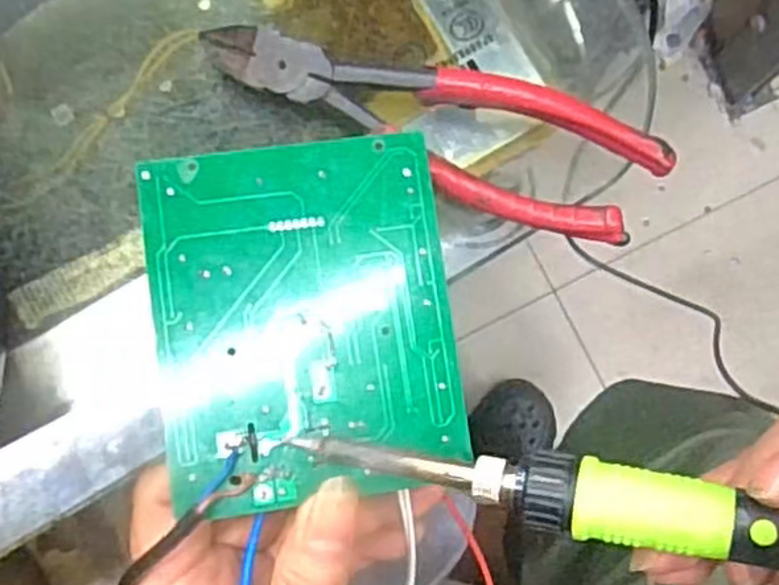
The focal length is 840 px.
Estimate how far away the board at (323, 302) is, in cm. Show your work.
Edges: (255, 148), (297, 506)
Actual span parallel to the image plane ≈ 11.3 cm
Span in the image = √((297 − 255)² + (506 − 148)²) = 360 px
Distance from the camera = focal length × actual span / span in the image = 840 × 11.3 / 360 = 26.4 cm
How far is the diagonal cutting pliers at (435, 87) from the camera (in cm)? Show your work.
Edges: (222, 27), (667, 175)
Actual span parallel to the image plane ≈ 15.5 cm
Span in the image = √((667 − 222)² + (175 − 27)²) = 469 px
Distance from the camera = focal length × actual span / span in the image = 840 × 15.5 / 469 = 27.8 cm
